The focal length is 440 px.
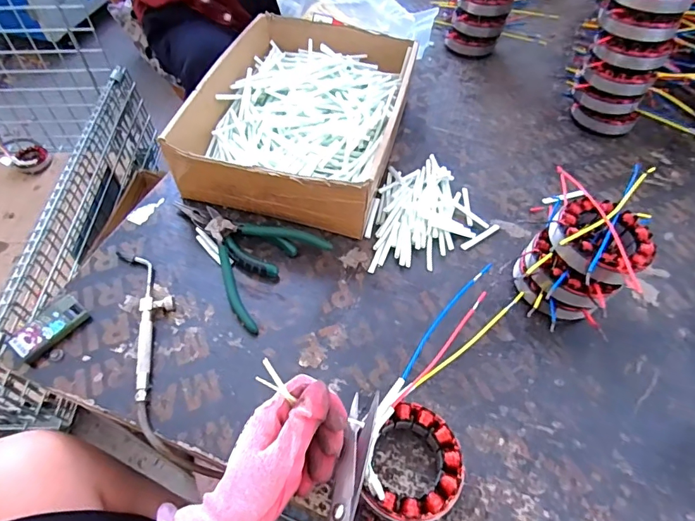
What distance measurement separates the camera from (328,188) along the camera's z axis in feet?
1.45

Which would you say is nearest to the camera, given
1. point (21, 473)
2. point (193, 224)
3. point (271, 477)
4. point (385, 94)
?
point (271, 477)

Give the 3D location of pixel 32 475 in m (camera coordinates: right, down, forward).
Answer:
(-0.256, 0.174, 0.349)

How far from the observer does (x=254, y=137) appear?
1.836 ft

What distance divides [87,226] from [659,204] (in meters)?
0.98

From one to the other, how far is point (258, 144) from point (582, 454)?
47.6 centimetres

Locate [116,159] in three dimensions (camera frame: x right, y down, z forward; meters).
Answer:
(-0.564, -0.248, 1.037)

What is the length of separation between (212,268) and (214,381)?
0.13m

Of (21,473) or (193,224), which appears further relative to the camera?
(193,224)

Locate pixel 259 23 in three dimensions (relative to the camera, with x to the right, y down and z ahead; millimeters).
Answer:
(-128, -344, 617)

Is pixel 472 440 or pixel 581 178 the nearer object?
pixel 472 440

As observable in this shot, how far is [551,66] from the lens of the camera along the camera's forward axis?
0.75m

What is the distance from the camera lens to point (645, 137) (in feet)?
2.13

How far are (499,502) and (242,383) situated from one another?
0.24 m

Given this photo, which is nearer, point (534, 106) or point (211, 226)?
point (211, 226)

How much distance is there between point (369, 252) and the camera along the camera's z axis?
0.50 meters

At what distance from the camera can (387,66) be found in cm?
64.9

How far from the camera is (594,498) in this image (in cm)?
36.8

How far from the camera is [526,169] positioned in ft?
1.97

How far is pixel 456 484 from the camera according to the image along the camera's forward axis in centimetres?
34.0

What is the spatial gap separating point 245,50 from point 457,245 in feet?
1.31

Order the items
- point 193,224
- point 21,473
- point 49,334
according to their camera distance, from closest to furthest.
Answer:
1. point 21,473
2. point 49,334
3. point 193,224

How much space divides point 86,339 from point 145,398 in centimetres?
9.6
